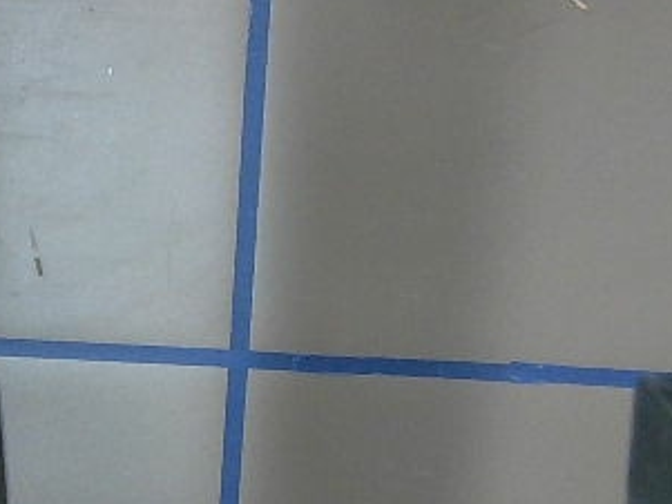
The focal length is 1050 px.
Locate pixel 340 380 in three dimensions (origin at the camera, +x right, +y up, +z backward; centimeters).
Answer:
(0.2, -6.5, -54.1)

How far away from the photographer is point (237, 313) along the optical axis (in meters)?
0.525

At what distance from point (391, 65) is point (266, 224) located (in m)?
0.097

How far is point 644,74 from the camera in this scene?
49.7 cm

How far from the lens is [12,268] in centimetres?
50.8

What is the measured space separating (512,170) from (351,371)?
0.424 ft

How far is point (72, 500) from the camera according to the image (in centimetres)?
55.4

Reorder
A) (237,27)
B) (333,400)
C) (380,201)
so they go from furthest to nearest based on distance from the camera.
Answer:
(333,400) → (380,201) → (237,27)

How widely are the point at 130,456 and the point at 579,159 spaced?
27.1 centimetres

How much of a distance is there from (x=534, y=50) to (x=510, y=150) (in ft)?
0.161

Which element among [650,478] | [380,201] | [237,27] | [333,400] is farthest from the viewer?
[333,400]

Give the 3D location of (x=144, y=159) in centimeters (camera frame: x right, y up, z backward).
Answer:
(-9.2, 4.4, -49.4)

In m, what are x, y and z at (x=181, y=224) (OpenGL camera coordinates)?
(-0.075, 0.013, -0.507)

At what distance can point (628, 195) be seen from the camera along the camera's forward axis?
0.517m

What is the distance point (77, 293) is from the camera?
51.5 cm

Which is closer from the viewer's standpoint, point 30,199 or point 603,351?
point 30,199

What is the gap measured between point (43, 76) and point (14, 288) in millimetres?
109

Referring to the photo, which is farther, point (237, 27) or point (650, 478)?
point (237, 27)

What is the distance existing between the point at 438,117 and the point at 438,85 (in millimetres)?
15

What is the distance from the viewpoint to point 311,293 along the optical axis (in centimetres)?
52.4

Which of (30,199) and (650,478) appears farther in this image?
(30,199)

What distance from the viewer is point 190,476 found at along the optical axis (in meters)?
0.554

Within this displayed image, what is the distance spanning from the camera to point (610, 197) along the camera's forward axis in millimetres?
517
